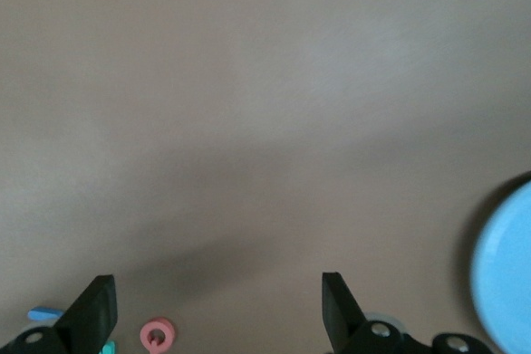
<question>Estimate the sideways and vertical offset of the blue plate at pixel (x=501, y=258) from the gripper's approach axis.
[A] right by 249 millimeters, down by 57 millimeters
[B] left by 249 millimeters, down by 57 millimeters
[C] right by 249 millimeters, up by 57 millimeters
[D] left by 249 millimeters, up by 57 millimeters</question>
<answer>A</answer>
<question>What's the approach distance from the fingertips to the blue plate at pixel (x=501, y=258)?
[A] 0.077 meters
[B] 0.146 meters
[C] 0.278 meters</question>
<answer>B</answer>
